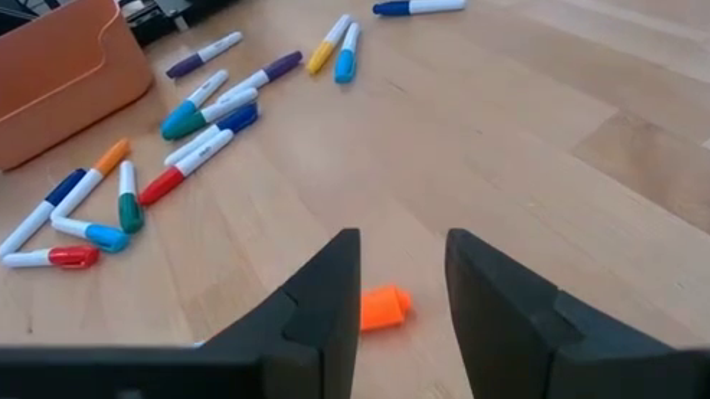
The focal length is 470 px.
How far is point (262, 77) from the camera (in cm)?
41.2
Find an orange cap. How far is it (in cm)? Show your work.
Location: (385, 306)
Edge pixels: (381, 287), (388, 327)
Apparent size = √((388 - 381)² + (327 - 287)²) = 41 px
Real size ≈ 1.9 cm
Distance from the camera = focal length × real size / apparent size = 470 × 1.9 / 41 = 21.8 cm
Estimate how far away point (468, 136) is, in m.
0.30
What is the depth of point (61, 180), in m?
0.41
